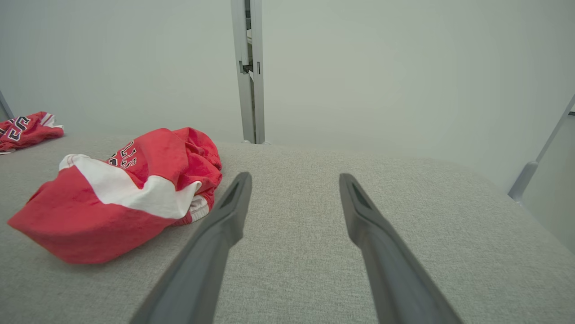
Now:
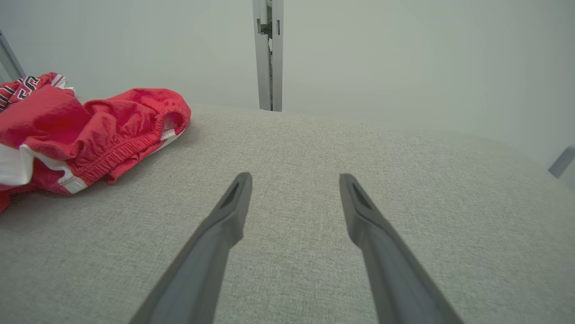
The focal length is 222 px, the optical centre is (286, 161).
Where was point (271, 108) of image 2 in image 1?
[255, 140]
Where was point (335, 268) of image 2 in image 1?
[306, 286]
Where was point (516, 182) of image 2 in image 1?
[467, 201]
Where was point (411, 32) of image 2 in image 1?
[375, 70]
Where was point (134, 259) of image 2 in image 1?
[126, 289]
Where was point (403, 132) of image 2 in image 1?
[370, 160]
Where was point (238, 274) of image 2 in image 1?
[221, 296]
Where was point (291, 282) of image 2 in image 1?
[267, 301]
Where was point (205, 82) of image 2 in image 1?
[191, 116]
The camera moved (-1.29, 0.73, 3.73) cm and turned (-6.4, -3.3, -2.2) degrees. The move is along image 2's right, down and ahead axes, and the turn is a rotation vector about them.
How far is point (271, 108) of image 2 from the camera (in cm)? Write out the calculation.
Match in image 1: (255, 140)
Lens distortion: small
Without the rotation = (255, 140) rotated by (6.4, 3.3, 2.2) degrees = (269, 114)
Shift in y = 114 - 108 = 6 px, too small to triangulate
Estimated depth ≈ 75.1 cm
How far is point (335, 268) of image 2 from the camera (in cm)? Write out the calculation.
Match in image 1: (306, 286)
Lens distortion: small
Without the rotation = (306, 286) rotated by (6.4, 3.3, 2.2) degrees = (313, 257)
Shift in x = 313 - 335 = -22 px
Pixels from centre = 313 - 286 = 27 px
Depth = (focal length · move right - pixels from centre · move ahead) / shift = (222 · (-1.29) - 27 · 3.73) / (-22) = (-286.38 - 100.71) / (-22) = -387.09 / (-22) = 17.6 cm
